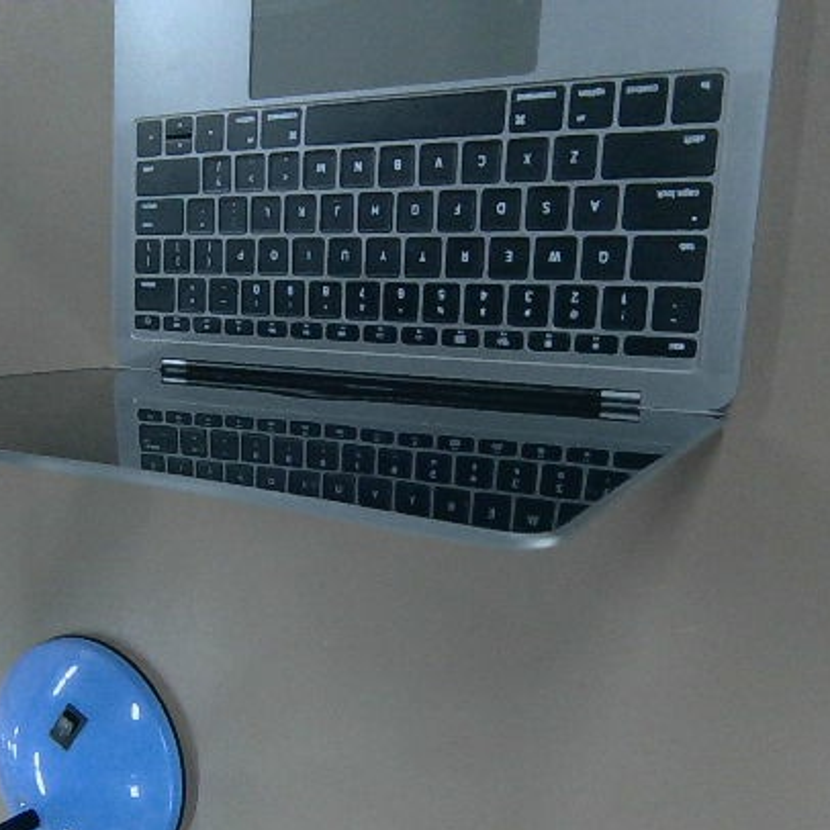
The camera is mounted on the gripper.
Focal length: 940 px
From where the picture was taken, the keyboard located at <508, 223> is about 375 mm away.
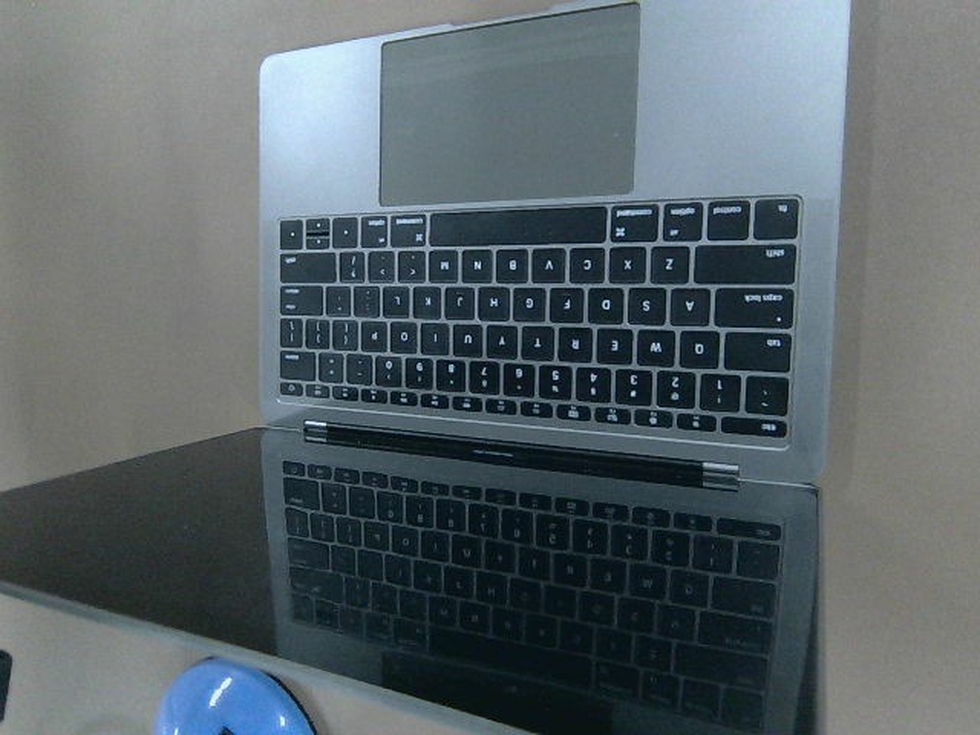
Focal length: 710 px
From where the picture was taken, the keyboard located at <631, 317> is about 323 mm away.
